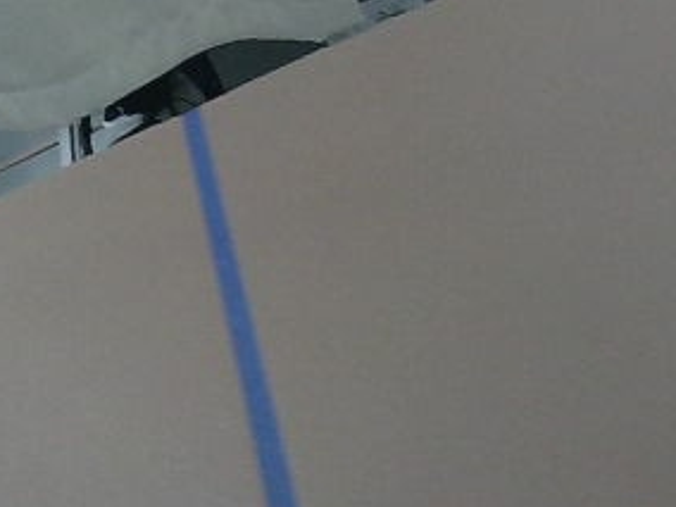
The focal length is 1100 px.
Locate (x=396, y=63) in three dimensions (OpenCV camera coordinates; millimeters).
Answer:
(28, -92, 537)

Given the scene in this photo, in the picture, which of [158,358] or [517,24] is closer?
[158,358]

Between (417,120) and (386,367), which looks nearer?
(386,367)

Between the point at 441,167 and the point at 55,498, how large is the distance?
0.674 ft

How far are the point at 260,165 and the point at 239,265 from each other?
6.5 cm

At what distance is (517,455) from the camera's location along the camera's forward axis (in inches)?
14.22

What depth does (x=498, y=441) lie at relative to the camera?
1.204ft

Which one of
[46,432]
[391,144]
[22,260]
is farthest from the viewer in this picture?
[22,260]

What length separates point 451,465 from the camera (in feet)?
1.202

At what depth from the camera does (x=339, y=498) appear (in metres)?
0.370

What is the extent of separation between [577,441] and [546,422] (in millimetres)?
12

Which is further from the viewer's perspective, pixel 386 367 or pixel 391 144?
pixel 391 144

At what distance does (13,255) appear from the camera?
1.742 ft

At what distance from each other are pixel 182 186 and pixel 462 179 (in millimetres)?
141

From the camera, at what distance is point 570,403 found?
369 millimetres

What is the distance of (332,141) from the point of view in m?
0.509

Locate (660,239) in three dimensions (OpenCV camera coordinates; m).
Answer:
(0.112, -0.005, 0.405)

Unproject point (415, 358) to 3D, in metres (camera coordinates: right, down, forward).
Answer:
(0.027, 0.037, 0.403)

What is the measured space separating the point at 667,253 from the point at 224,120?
9.40 inches

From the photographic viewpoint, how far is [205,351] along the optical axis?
44.0 cm

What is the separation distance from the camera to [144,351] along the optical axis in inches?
17.80

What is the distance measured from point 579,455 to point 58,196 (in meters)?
0.310

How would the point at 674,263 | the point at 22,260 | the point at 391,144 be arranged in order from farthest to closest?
the point at 22,260
the point at 391,144
the point at 674,263
